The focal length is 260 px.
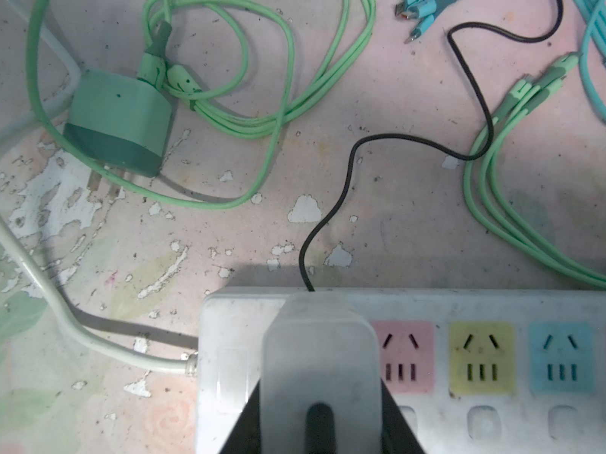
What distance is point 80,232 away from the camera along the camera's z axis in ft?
0.550

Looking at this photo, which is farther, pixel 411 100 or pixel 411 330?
pixel 411 100

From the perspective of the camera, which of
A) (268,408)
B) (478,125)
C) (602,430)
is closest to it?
(268,408)

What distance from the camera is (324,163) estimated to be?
167 mm

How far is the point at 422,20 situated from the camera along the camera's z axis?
169 mm

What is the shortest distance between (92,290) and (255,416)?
0.149 metres

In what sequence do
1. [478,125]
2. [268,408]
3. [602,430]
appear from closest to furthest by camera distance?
[268,408], [602,430], [478,125]

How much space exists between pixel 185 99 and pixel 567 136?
250mm

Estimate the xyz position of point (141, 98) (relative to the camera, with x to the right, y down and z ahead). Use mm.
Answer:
(-88, -65, 148)

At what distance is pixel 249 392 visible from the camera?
122mm

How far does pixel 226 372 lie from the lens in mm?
125

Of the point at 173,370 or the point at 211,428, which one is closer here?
the point at 211,428

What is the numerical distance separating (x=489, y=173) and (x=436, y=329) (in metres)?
0.107

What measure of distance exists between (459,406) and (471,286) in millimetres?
69

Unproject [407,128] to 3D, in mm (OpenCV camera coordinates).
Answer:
(70, -60, 168)

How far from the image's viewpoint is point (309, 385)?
0.062m

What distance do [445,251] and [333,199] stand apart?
0.078 meters

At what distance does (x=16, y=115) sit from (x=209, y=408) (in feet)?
0.680

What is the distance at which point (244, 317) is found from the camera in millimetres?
128

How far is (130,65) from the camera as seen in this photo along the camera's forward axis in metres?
0.178

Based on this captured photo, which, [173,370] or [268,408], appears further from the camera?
[173,370]

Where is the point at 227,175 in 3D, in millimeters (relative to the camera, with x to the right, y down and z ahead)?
(-48, -30, 169)

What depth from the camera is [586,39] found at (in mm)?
167

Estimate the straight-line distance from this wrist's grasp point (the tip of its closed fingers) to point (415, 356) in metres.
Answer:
0.057

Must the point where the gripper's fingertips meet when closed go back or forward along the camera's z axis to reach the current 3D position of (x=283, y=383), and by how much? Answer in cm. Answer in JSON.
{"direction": "back", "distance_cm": 2.9}

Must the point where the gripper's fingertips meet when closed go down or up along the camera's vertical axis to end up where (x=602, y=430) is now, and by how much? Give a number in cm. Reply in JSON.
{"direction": "down", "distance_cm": 4.0}

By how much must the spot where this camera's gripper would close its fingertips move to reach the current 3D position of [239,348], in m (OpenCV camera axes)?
(-0.035, 0.002, 0.034)
